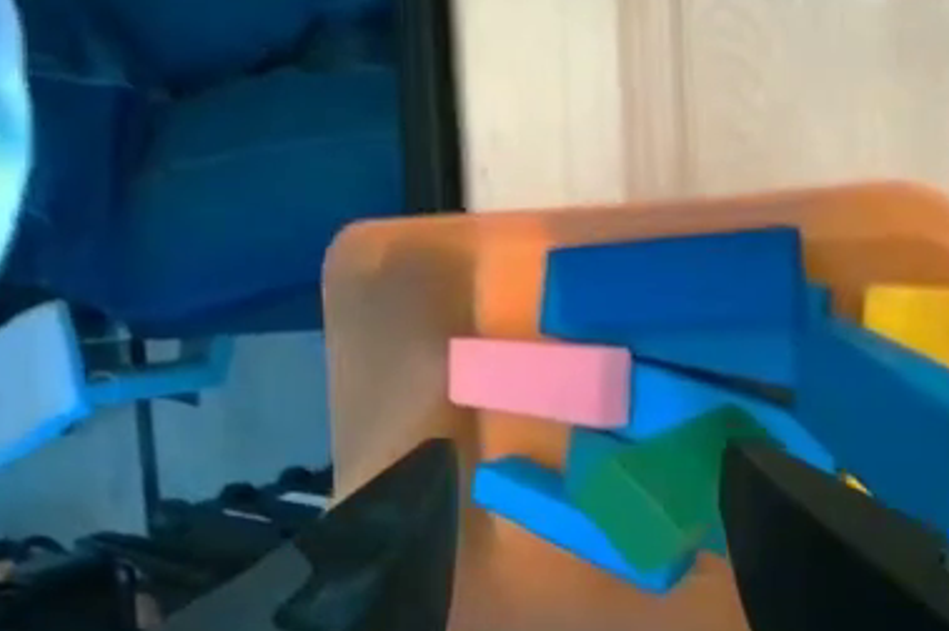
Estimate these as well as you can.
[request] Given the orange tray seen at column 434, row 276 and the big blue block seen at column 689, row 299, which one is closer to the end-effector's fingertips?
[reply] the big blue block
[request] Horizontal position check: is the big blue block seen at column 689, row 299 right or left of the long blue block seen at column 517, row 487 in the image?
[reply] right
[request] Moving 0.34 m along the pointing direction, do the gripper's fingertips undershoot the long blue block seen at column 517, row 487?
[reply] no
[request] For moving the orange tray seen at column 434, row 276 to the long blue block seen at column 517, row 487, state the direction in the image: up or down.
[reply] down
